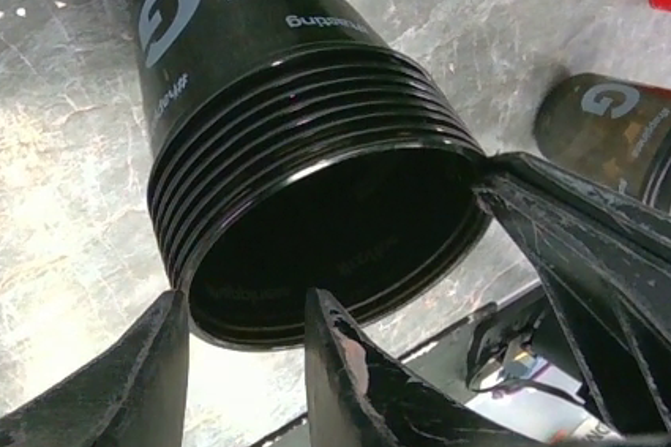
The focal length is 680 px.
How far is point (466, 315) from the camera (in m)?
0.548
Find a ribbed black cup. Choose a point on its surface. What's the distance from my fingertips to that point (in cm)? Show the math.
Where the fingertips would meet: pixel (243, 302), depth ~ 14.9 cm
Ribbed black cup: pixel (318, 155), depth ~ 14.7 cm
Forward = object depth - fingertip depth = 14.7 - 14.9 = -0.2 cm
Right of the fingertips ~ 1.6 cm
Down from the fingertips ~ -3.2 cm
Straight-line distance = sqrt(forward**2 + right**2 + down**2) = sqrt((-0.2)**2 + 1.6**2 + (-3.2)**2) = 3.6 cm
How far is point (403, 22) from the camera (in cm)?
33.8
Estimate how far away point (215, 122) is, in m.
0.160
